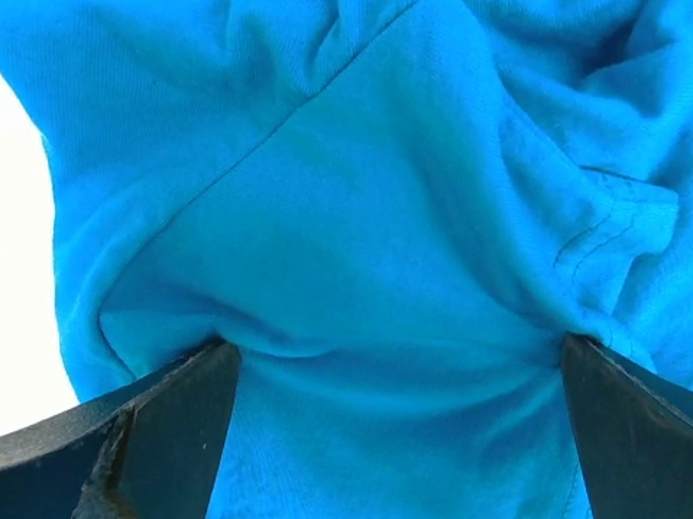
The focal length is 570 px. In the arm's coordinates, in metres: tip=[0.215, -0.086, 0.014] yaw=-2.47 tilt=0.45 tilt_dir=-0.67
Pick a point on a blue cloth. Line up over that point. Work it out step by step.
Blue cloth: at (389, 159)
Spot straight below the gripper: (396, 349)
Error right in the image ≈ -0.001 m
Error up in the image ≈ 0.049 m
Image right, in the arm's axes = (cos(yaw), sin(yaw)) = (cos(-2.47), sin(-2.47)) = (-0.783, -0.622)
Image up, in the arm's axes = (-sin(yaw), cos(yaw)) = (0.622, -0.783)
Move = error right × image right + error up × image up = -0.001 × (-0.783, -0.622) + 0.049 × (0.622, -0.783) = (0.031, -0.038) m
Goal = tip + move = (0.215, -0.086) + (0.031, -0.038) = (0.246, -0.124) m
Distance to move = √(0.031² + (-0.038)²) = 0.049 m
Lined up before the move (within 0.02 m)? 0.049 ≥ 0.02, so no
